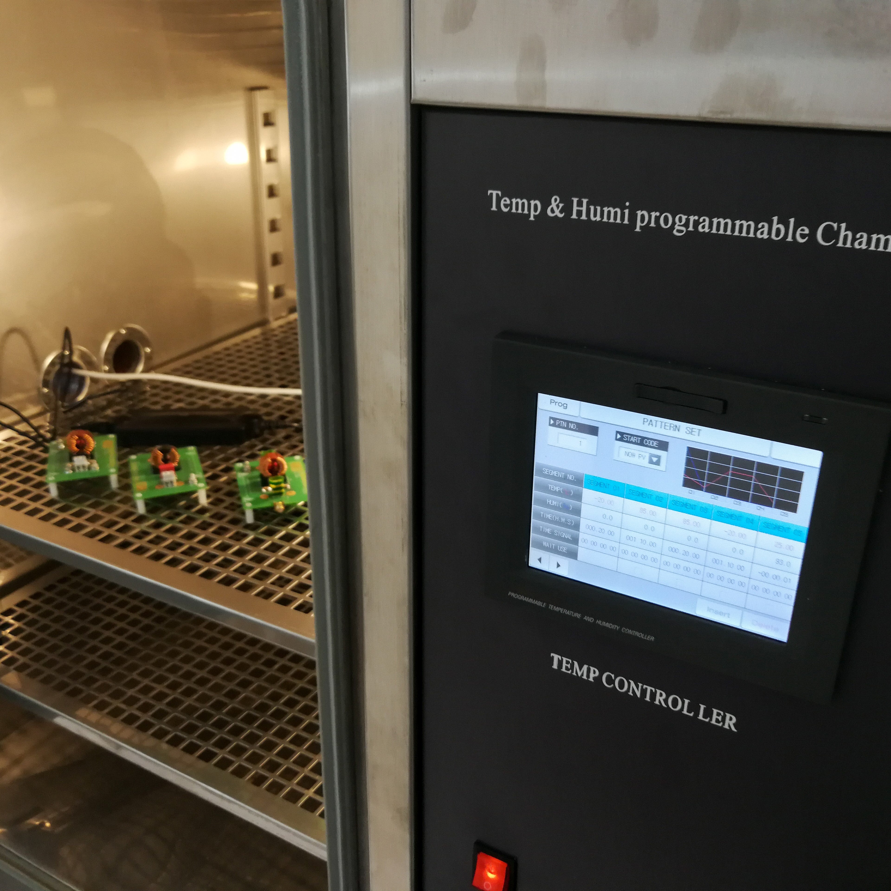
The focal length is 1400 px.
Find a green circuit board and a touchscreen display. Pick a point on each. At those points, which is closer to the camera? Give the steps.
Green circuit board: at (160, 490), depth ~ 109.0 cm
Touchscreen display: at (671, 511), depth ~ 78.9 cm
Compare the depths: 78.9 < 109.0
Closer: touchscreen display
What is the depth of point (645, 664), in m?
0.827
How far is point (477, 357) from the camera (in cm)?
81.4
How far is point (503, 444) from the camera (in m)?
0.816
